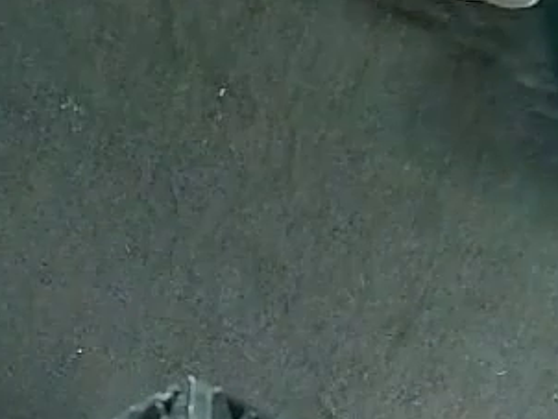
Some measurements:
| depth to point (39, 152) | 24 centimetres |
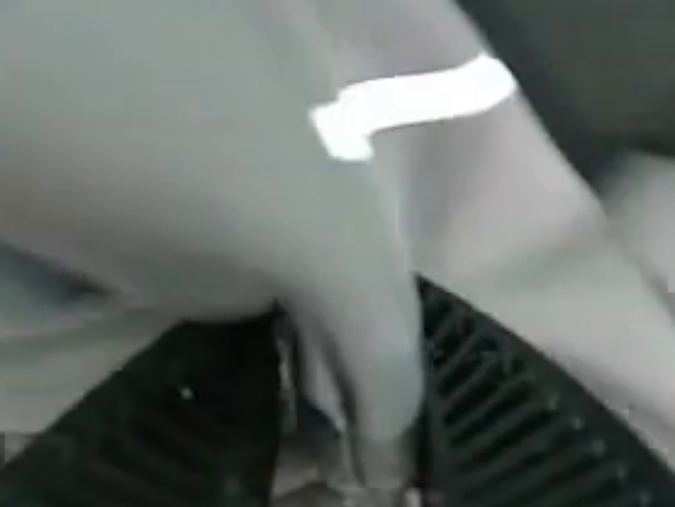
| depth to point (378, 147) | 13 centimetres |
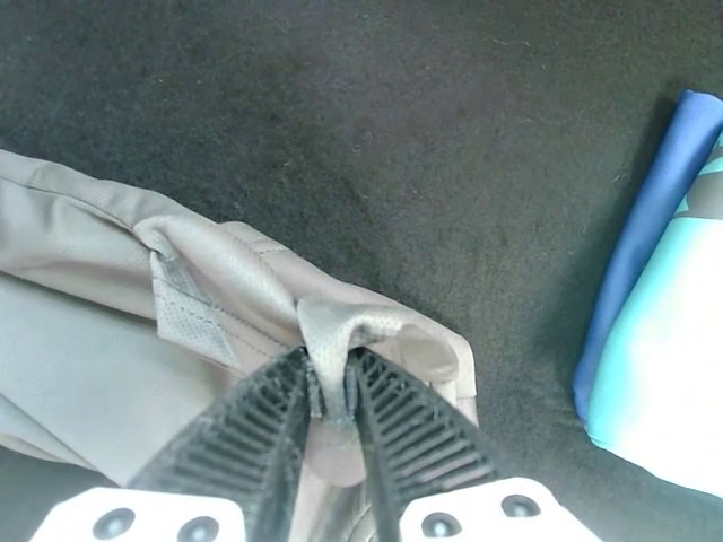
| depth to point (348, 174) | 23 centimetres |
